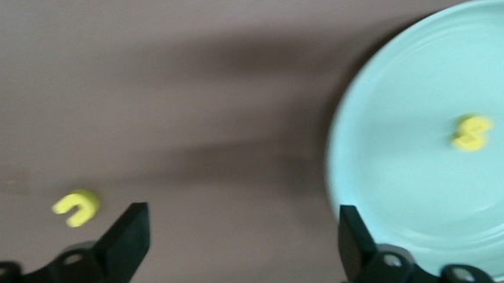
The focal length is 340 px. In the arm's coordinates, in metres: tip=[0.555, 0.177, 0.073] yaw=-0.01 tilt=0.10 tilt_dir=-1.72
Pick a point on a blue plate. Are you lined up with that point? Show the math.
Blue plate: at (446, 202)
Going straight down, the gripper lands at: (254, 152)
Error right in the image ≈ 0.139 m
Error up in the image ≈ -0.038 m
Image right, in the arm's axes = (cos(yaw), sin(yaw)) = (cos(-0.01), sin(-0.01)) = (1.000, -0.010)
Image up, in the arm's axes = (-sin(yaw), cos(yaw)) = (0.010, 1.000)
Move = error right × image right + error up × image up = 0.139 × (1.000, -0.010) + (-0.038) × (0.010, 1.000) = (0.139, -0.039) m
New position = tip + move = (0.555, 0.177) + (0.139, -0.039) = (0.694, 0.138) m
Length of the move = √(0.139² + (-0.039)²) = 0.144 m
Lined up (within 0.02 m)? 0.144 ≥ 0.02, so no
